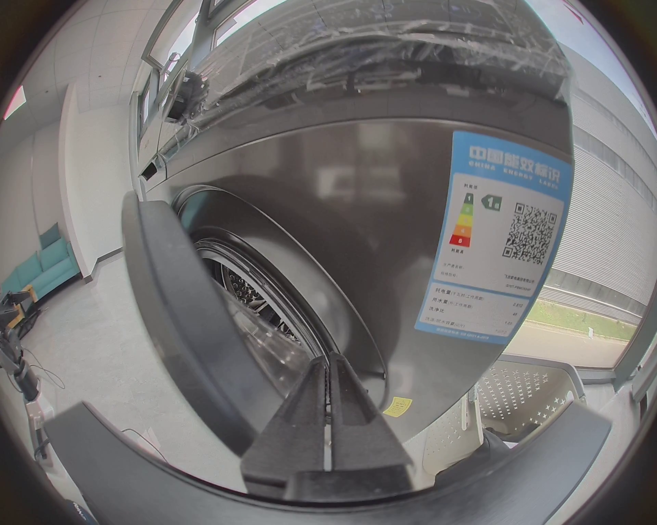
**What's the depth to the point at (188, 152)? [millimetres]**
130

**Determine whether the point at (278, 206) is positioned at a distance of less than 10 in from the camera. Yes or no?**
Yes

